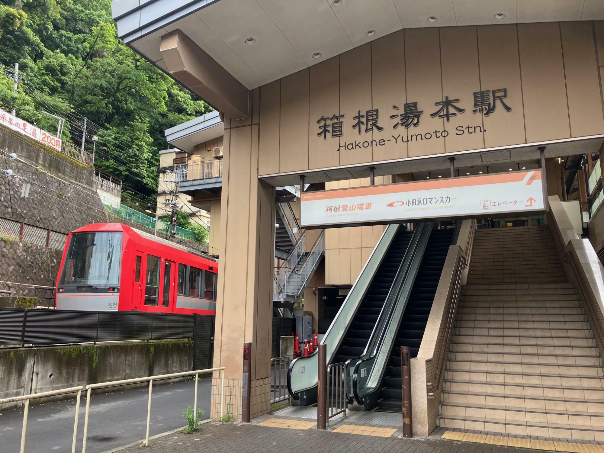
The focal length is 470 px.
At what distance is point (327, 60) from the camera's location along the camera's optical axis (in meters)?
8.05

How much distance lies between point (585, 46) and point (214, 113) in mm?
22016

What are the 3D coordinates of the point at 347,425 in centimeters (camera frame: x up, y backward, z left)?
(-313, -731, -71)

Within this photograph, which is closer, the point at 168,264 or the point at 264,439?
the point at 264,439

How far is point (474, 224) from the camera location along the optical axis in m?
16.1

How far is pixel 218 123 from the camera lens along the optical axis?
26.0 metres

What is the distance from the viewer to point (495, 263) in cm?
1399

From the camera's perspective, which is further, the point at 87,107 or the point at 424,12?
the point at 87,107

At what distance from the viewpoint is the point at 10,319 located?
830 cm

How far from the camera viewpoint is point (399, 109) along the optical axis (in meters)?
7.38

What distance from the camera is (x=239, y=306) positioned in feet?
26.3

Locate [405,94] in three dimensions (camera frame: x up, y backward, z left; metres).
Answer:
(2.10, -7.39, -1.64)

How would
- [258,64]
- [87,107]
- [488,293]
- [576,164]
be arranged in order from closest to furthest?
[258,64] < [488,293] < [576,164] < [87,107]

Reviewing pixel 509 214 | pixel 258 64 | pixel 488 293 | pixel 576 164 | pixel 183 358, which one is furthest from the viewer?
pixel 576 164

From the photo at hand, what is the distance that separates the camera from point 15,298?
13.9 m

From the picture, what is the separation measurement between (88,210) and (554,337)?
20.5 metres

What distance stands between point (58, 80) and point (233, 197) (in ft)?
105

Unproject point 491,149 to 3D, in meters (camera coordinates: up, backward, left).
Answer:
(1.12, -6.71, -2.74)

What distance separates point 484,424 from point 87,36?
41.3 metres

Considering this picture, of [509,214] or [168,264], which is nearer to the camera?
[509,214]

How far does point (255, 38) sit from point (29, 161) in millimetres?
17725

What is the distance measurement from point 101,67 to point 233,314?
3429 centimetres

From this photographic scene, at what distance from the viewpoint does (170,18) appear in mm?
6660
